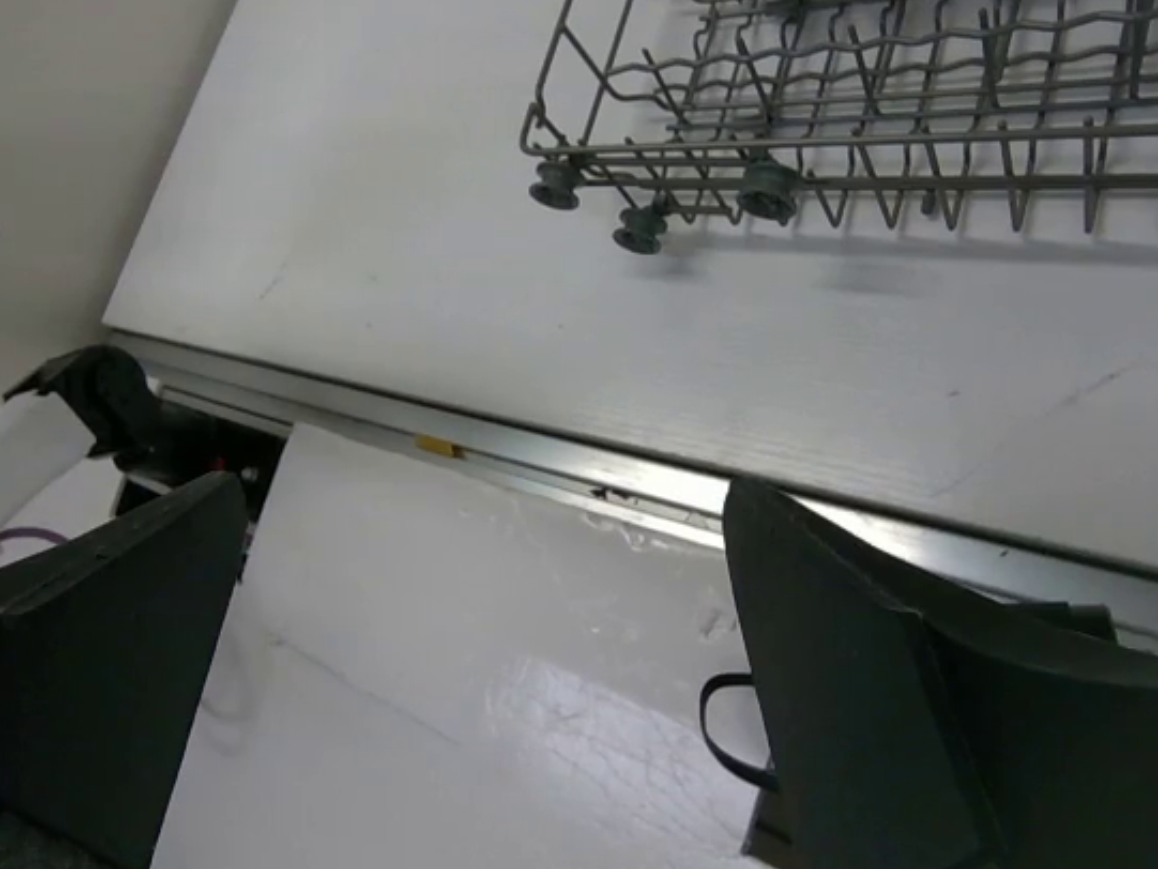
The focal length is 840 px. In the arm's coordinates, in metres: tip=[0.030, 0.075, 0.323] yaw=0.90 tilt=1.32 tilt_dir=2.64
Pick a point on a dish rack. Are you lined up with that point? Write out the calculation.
Dish rack: at (992, 90)
Where the gripper would land if lowered straight down: (881, 641)
Offset right in the picture ~ 0.099 m
Offset up in the picture ~ 0.268 m
Picture right, in the arm's axes = (cos(yaw), sin(yaw)) = (cos(0.90), sin(0.90)) = (0.622, 0.783)
Picture up, in the arm's axes = (-sin(yaw), cos(yaw)) = (-0.783, 0.622)
Move = offset right * picture right + offset up * picture up = 0.099 * (0.622, 0.783) + 0.268 * (-0.783, 0.622) = (-0.148, 0.244) m
Target = tip + move = (0.030, 0.075) + (-0.148, 0.244) = (-0.118, 0.319) m
Distance to move = sqrt((-0.148)**2 + 0.244**2) = 0.285 m
Lined up (within 0.02 m)? 0.285 >= 0.02, so no
